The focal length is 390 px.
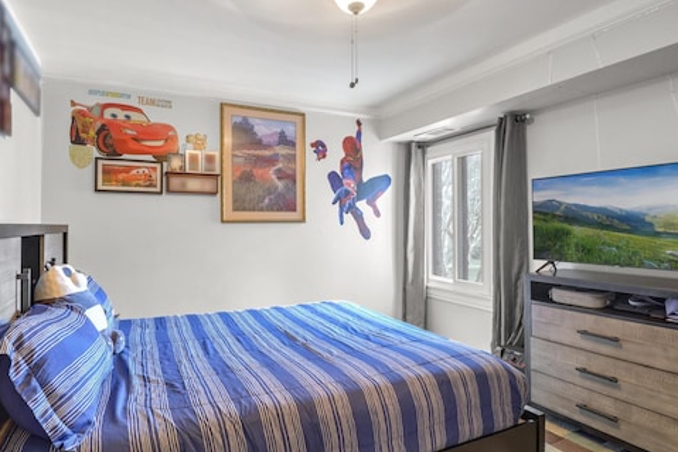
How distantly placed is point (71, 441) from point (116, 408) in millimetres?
207

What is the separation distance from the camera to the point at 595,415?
2490 millimetres

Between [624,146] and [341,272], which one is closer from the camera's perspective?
[624,146]

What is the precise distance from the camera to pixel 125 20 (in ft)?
7.42

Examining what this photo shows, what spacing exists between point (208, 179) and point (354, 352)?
2.16 meters

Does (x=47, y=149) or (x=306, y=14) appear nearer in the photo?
(x=306, y=14)

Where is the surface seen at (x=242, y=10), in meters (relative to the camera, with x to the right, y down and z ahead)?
(-0.57, -1.25, 2.21)

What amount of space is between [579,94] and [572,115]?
0.19m

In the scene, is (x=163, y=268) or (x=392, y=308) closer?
(x=163, y=268)

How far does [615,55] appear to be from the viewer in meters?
2.36

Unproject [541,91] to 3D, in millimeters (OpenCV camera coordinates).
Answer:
(1355, -914, 2797)

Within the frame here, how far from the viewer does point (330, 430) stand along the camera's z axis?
1436mm

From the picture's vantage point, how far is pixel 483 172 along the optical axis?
3767 millimetres

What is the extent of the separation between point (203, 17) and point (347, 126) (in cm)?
212

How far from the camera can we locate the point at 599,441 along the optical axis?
255cm

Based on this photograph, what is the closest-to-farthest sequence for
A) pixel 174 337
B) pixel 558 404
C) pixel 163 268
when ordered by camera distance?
pixel 174 337 → pixel 558 404 → pixel 163 268

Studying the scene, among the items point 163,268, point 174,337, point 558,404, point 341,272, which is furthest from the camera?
point 341,272

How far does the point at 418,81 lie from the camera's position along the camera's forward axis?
3470 millimetres

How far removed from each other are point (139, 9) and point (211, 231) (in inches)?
72.7

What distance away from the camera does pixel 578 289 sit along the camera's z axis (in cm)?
267

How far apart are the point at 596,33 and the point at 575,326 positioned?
176cm

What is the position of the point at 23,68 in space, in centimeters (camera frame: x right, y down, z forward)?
(-203, -101, 231)

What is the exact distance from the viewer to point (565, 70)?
2.60 metres
